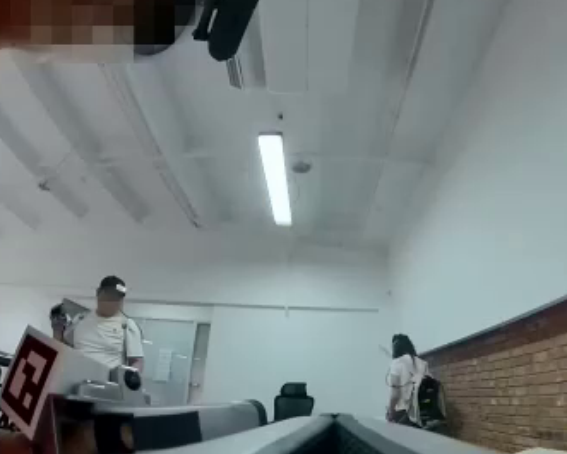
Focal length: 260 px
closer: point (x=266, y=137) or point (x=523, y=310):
point (x=523, y=310)
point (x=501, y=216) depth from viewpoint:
4.1ft
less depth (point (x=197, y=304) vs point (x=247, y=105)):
point (x=247, y=105)
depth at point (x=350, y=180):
10.0ft
